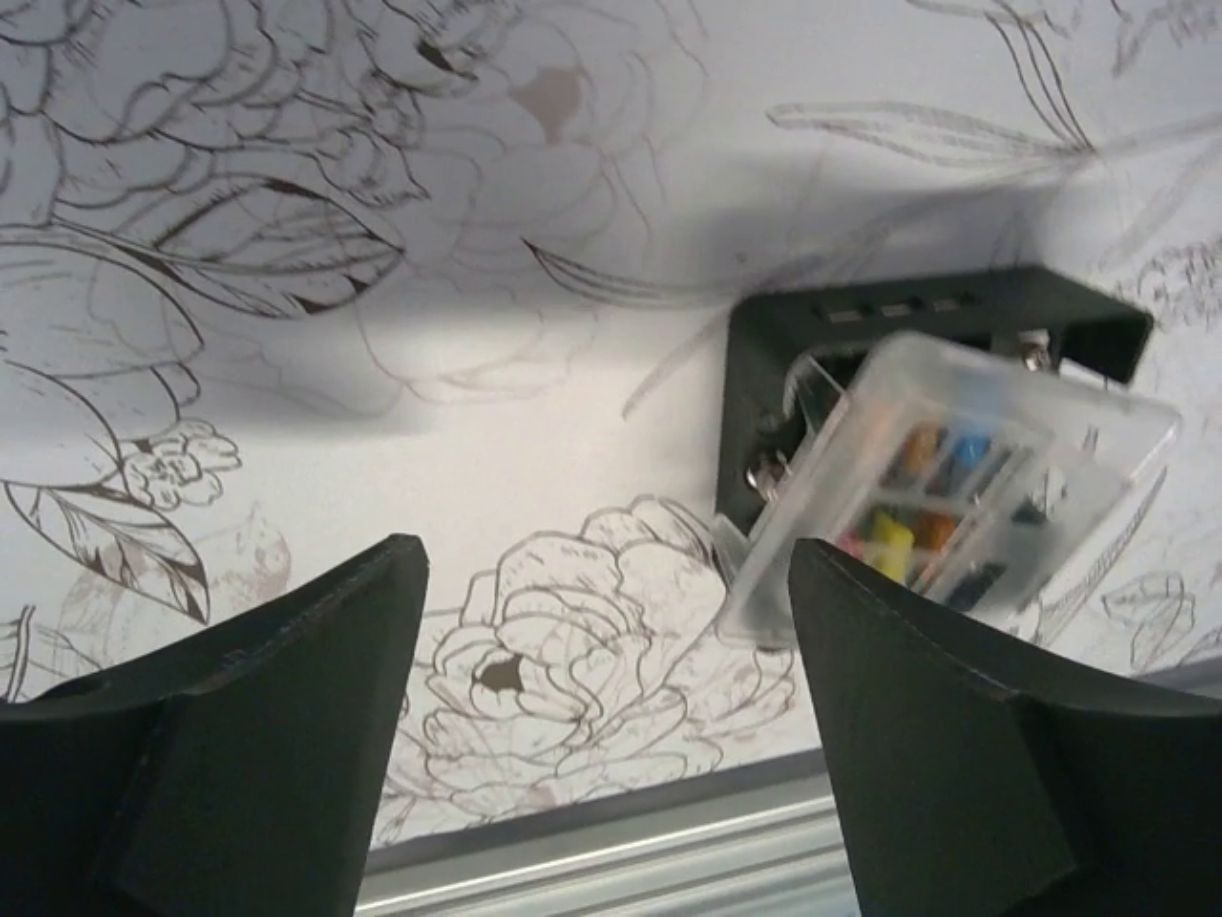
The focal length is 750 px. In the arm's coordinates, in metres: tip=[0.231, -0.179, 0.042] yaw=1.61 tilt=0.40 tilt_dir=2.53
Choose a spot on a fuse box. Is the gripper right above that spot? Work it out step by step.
Fuse box: pixel (936, 459)
Where the gripper would land: (546, 453)
Error right in the image: about 0.075 m
Error up in the image: about 0.011 m
Image right, in the arm's axes = (cos(yaw), sin(yaw)) = (cos(1.61), sin(1.61)) = (-0.039, 0.999)
Image up, in the arm's axes = (-sin(yaw), cos(yaw)) = (-0.999, -0.039)
Move = error right * image right + error up * image up = 0.075 * (-0.039, 0.999) + 0.011 * (-0.999, -0.039) = (-0.014, 0.074) m
Target = tip + move = (0.231, -0.179) + (-0.014, 0.074) = (0.217, -0.105) m
Length of the move = sqrt((-0.014)^2 + 0.074^2) = 0.075 m
Lined up (within 0.02 m)? 0.075 >= 0.02, so no
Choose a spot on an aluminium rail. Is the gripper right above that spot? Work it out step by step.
Aluminium rail: pixel (631, 860)
Where the gripper would land: (546, 453)
Error right in the image: about 0.023 m
Error up in the image: about -0.193 m
Image right, in the arm's axes = (cos(yaw), sin(yaw)) = (cos(1.61), sin(1.61)) = (-0.039, 0.999)
Image up, in the arm's axes = (-sin(yaw), cos(yaw)) = (-0.999, -0.039)
Move = error right * image right + error up * image up = 0.023 * (-0.039, 0.999) + (-0.193) * (-0.999, -0.039) = (0.192, 0.031) m
Target = tip + move = (0.231, -0.179) + (0.192, 0.031) = (0.423, -0.148) m
Length of the move = sqrt(0.192^2 + 0.031^2) = 0.194 m
Lined up (within 0.02 m)? 0.194 >= 0.02, so no
